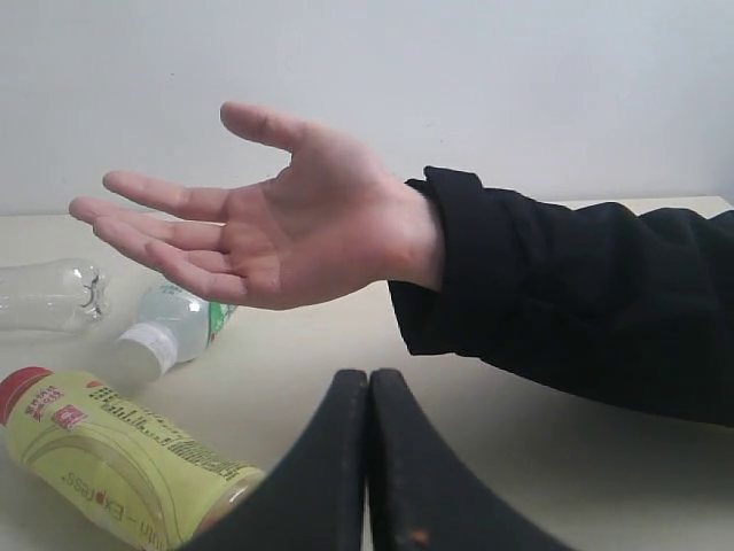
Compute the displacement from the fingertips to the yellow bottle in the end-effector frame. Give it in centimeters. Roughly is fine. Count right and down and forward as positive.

(-11, +13, +12)

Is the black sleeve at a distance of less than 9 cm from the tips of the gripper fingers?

Nope

